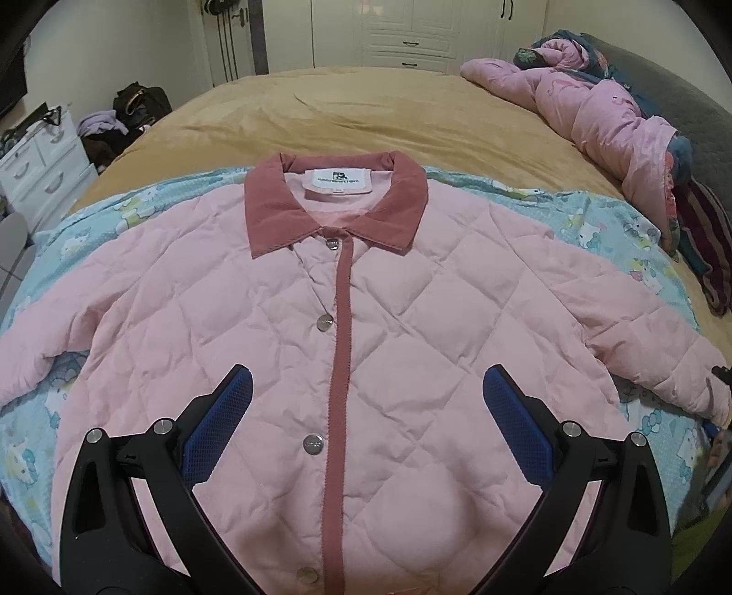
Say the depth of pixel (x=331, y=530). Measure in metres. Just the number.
0.128
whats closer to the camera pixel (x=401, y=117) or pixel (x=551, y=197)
pixel (x=551, y=197)
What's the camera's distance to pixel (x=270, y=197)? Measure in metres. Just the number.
0.303
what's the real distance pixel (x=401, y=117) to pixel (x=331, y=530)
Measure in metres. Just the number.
0.738
